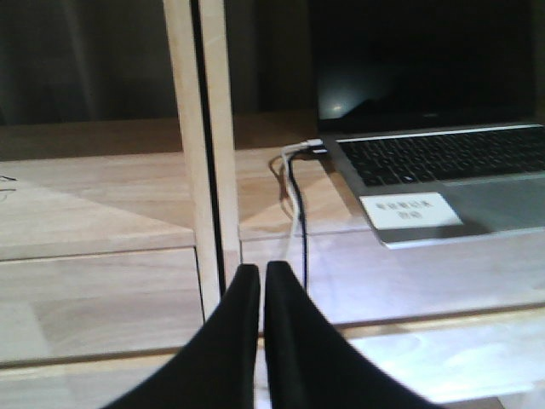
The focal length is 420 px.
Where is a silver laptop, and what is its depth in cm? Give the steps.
Location: (430, 134)
Edge pixels: (318, 126), (533, 108)
Size in pixels = sqrt((533 - 318)^2 + (126 - 108)^2) = 216 px
True size: about 30.1 cm
Depth = focal length * true size / size in pixels = 420 * 30.1 / 216 = 58.5 cm
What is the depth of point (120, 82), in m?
0.719
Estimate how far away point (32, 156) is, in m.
0.545
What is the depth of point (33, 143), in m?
0.581
